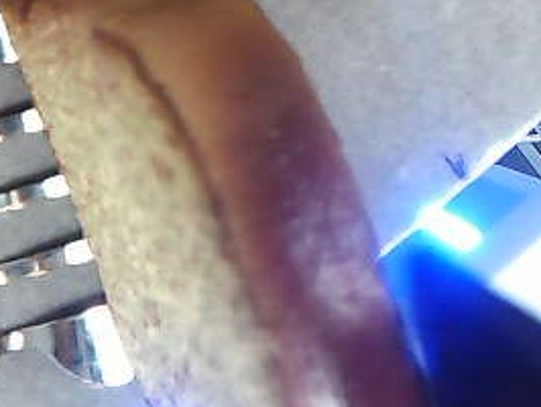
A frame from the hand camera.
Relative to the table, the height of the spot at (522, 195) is 0.000 metres.
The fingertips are 0.115 metres off the table.
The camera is 0.240 metres above the table.
